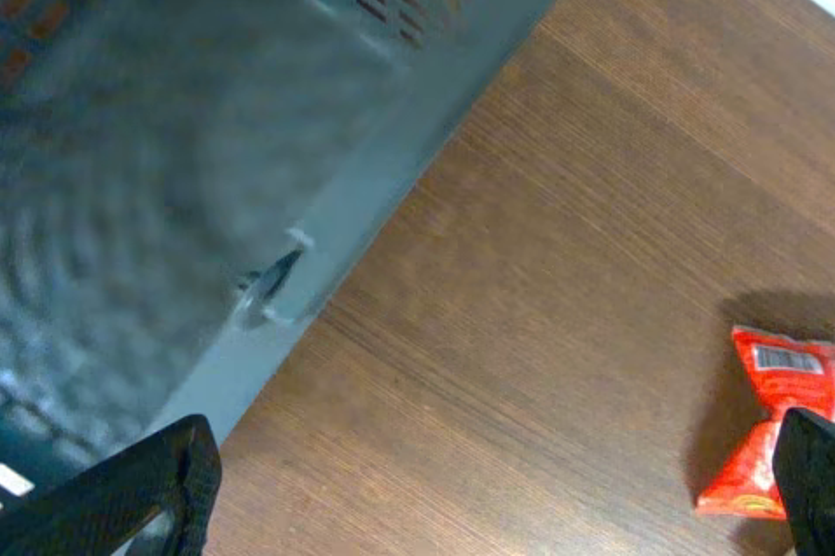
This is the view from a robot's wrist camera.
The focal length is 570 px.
- Along the approach vector, what's the offset from the TCP to the red packet?
(A) 2.6 cm (B) 11.4 cm (C) 23.8 cm (D) 5.4 cm
- (C)
- How far left or right should I steer the arm to line up with the dark grey basket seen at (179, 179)?
(A) 21.4 cm right (B) 21.4 cm left
- (B)
- is the gripper right of the red packet
(A) Yes (B) No
- (B)
- How far must I push the gripper forward so the fingertips line up with the dark grey basket?
(A) 28.2 cm (B) 160.6 cm (C) 50.3 cm (D) 89.9 cm
- (A)
